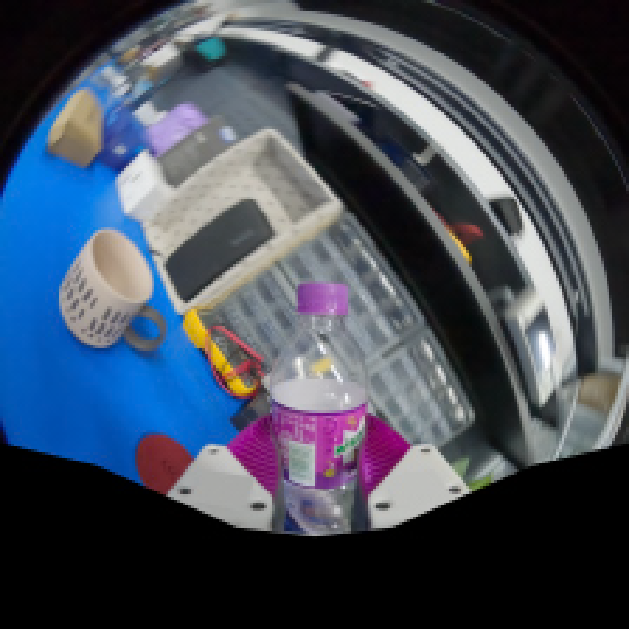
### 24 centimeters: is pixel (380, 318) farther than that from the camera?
yep

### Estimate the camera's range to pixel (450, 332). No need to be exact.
55 centimeters

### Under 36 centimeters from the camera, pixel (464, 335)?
nope

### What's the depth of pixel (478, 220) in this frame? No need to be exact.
46 centimeters

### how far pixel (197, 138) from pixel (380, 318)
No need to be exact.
59 centimeters

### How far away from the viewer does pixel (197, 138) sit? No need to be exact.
42 centimeters

